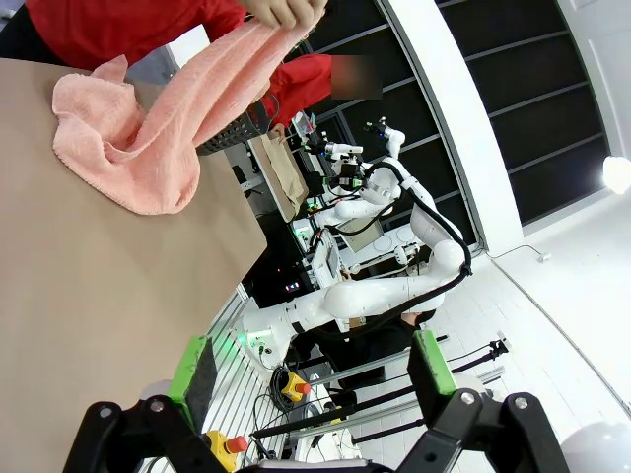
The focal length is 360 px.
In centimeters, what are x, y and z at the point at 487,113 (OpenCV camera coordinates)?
(214.0, -158.7, 388.0)

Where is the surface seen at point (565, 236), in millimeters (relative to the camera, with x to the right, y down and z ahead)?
(3096, -63, 3662)

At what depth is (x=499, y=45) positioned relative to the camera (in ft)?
11.691

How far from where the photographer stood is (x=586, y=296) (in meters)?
2.610

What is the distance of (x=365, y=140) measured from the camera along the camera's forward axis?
4.415m

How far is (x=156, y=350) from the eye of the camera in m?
0.520

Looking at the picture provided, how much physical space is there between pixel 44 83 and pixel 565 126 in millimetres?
5171

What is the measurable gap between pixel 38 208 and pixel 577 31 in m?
5.346

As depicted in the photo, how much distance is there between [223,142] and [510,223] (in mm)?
4355

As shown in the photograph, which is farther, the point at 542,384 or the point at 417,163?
the point at 417,163

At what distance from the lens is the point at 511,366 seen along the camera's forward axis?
8.206 ft

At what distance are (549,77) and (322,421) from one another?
4844 millimetres

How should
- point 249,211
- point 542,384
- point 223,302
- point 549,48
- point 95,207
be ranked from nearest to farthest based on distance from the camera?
1. point 95,207
2. point 223,302
3. point 249,211
4. point 542,384
5. point 549,48

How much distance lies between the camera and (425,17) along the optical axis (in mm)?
3589

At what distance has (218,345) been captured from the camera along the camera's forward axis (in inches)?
37.22

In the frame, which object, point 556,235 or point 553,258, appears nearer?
point 553,258

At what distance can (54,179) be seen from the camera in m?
0.425
